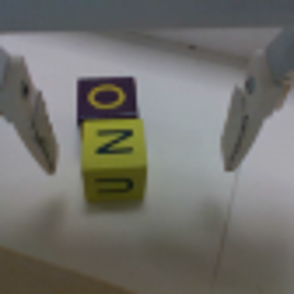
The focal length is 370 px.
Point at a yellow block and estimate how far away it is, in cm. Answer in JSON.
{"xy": [113, 152], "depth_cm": 19.3}
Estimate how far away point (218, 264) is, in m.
0.195
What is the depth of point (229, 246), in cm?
20.1
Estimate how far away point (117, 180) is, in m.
0.196
